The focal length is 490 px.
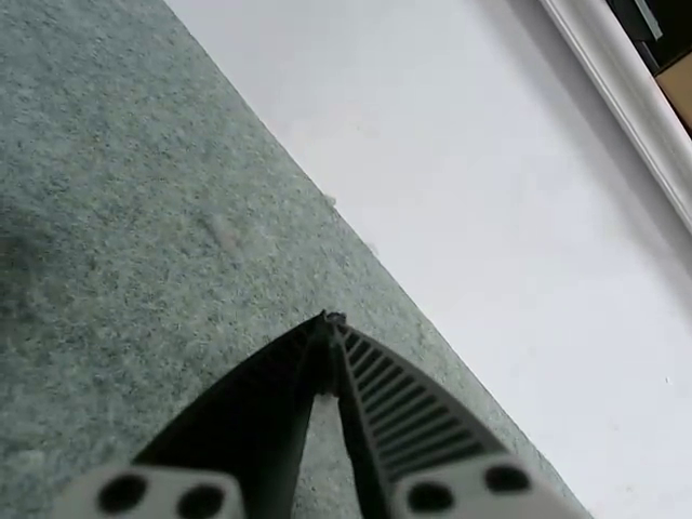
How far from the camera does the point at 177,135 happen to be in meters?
0.342

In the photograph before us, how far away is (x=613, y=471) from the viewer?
0.537 metres

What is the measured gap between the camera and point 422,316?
50.2 centimetres

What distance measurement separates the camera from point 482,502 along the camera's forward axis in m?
0.071

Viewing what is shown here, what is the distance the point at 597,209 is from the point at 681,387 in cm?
20.9

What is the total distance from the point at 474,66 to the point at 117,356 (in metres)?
0.345

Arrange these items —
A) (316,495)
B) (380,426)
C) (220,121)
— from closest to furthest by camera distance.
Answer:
(380,426) < (316,495) < (220,121)

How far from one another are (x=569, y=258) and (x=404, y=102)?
0.683 feet

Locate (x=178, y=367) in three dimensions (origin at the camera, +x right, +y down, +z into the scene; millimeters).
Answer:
(-81, 52, 235)

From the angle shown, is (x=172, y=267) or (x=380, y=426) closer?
(x=380, y=426)

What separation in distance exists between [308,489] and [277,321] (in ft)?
0.334

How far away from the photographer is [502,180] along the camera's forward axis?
1.430 feet

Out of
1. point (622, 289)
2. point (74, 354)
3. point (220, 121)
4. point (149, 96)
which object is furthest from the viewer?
point (622, 289)

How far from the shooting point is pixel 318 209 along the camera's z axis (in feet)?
1.475

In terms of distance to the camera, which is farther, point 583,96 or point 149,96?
point 583,96

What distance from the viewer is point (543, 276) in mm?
464

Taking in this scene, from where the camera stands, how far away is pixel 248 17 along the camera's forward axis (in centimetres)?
42.4

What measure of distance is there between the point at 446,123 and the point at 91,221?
29.8 cm

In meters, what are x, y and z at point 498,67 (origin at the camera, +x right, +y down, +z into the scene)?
(0.124, -0.156, 0.401)

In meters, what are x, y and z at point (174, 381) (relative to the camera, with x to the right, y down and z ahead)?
(-0.081, 0.057, 0.229)

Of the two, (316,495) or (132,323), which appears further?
(316,495)

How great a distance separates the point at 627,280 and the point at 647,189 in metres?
0.086

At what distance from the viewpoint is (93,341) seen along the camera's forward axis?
0.685 ft
